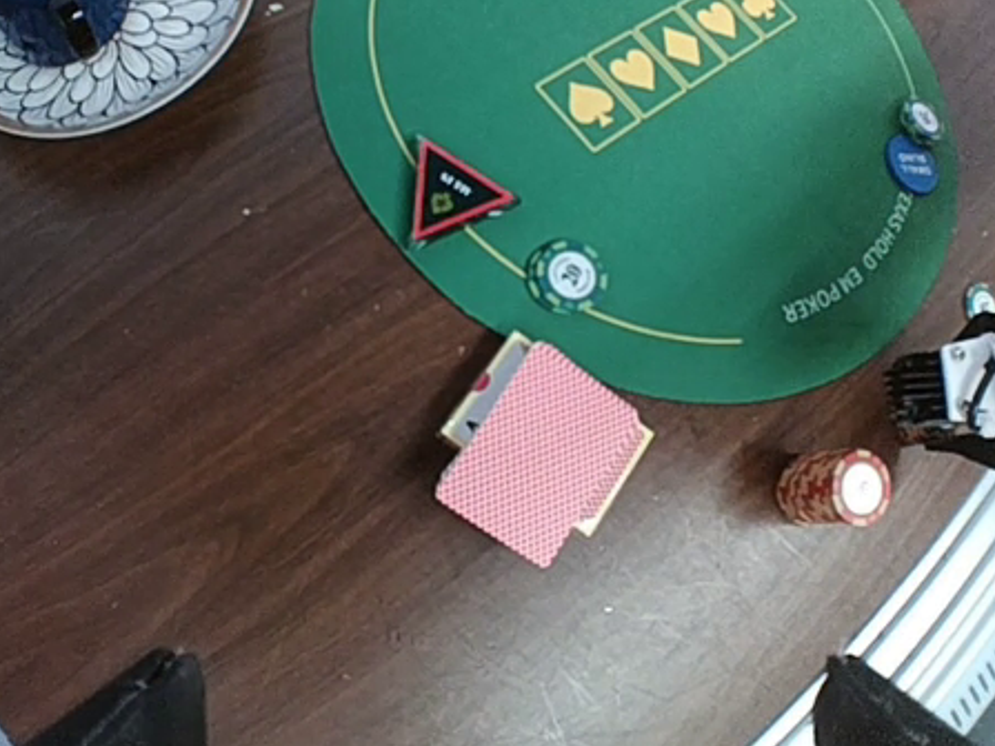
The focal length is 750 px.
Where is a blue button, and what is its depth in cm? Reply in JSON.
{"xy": [913, 169], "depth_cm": 48.5}
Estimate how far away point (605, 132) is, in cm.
44.4
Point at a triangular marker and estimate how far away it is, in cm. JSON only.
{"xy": [456, 196], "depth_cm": 40.3}
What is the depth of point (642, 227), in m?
0.431
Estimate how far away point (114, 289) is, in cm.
36.6
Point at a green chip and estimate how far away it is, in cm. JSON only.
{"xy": [569, 280], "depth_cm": 40.5}
